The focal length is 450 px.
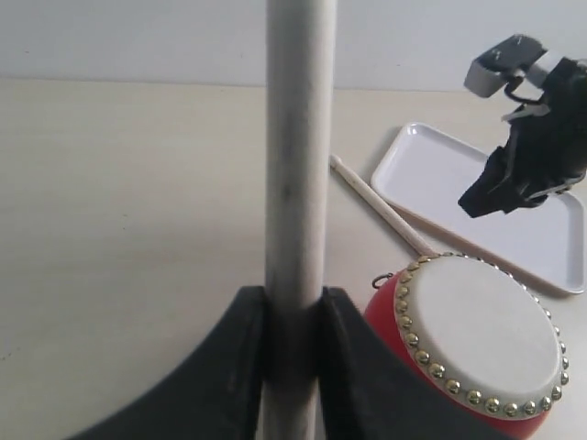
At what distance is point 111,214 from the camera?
1.409ft

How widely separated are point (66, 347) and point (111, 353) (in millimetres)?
32

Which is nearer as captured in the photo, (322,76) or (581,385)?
(322,76)

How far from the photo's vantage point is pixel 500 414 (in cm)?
26.5

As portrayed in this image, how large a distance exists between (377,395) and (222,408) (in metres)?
0.024

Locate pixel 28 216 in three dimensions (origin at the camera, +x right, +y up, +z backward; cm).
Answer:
(-23.5, -1.5, -40.8)

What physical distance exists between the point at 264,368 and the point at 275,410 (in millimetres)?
11

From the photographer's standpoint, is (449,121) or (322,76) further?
(449,121)

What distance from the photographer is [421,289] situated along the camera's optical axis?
12.03 inches

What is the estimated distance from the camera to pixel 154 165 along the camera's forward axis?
486 millimetres

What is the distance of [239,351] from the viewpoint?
8.3 centimetres

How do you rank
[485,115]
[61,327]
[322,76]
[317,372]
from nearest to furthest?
1. [322,76]
2. [317,372]
3. [61,327]
4. [485,115]

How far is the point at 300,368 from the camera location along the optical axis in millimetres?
105

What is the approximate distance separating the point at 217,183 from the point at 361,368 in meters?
0.422

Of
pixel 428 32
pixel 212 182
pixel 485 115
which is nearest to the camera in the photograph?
pixel 212 182

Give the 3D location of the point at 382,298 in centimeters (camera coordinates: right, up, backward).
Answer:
(6.5, -7.1, -32.5)

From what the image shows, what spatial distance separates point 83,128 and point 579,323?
559 millimetres

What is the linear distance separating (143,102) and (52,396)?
357 mm

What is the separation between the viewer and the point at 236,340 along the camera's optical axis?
0.087 metres

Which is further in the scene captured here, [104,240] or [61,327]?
[104,240]

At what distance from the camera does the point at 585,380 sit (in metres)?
0.412

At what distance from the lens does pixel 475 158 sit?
24.67 inches

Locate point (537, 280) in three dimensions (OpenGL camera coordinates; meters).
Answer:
(0.263, -0.087, -0.488)
